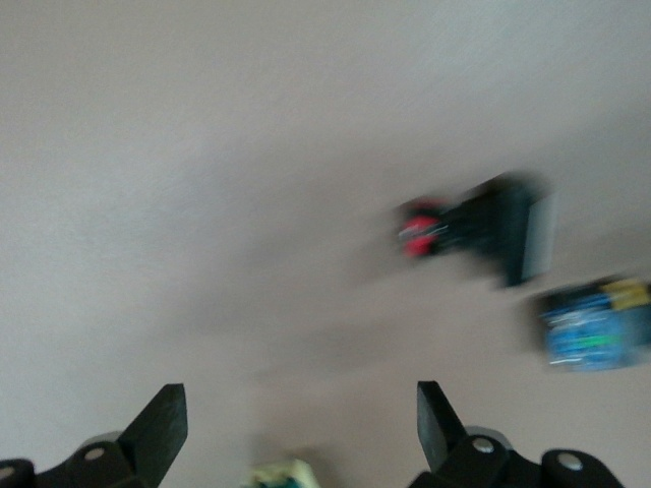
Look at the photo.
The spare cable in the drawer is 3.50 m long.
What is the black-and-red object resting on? A pale, plain surface
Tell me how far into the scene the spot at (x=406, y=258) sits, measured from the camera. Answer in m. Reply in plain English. Around 0.220 meters.
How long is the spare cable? The spare cable is 3.50 m long.
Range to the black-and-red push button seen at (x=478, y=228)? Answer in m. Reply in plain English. The depth is 0.186 meters.
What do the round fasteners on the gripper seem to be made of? Shiny metal
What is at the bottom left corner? It is a black gripper finger.
